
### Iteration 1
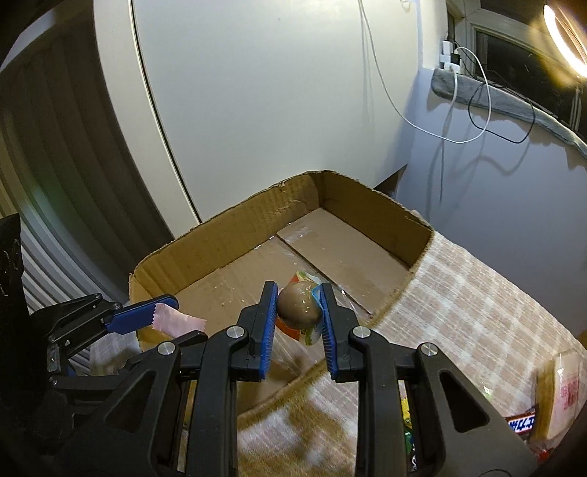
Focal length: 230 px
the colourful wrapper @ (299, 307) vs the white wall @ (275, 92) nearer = the colourful wrapper

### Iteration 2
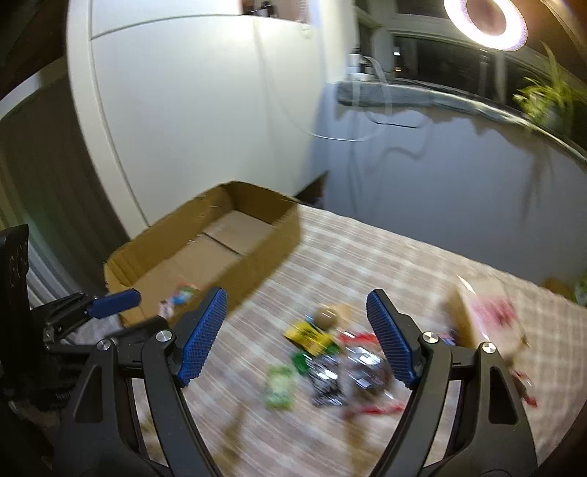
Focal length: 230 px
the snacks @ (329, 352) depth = 0.194 m
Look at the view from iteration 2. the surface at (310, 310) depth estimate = 0.241 m

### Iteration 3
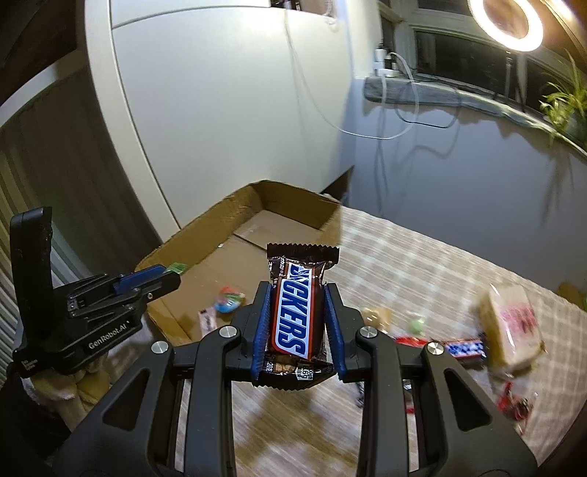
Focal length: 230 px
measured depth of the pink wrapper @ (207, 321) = 0.239 m
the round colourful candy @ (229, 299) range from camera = 0.243 m
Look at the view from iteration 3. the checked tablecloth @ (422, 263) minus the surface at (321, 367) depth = 0.182 m
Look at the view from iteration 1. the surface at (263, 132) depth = 0.275 m
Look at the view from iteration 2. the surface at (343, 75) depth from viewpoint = 0.667 m
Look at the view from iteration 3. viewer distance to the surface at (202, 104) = 0.304 m
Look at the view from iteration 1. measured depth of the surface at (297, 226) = 0.284 m
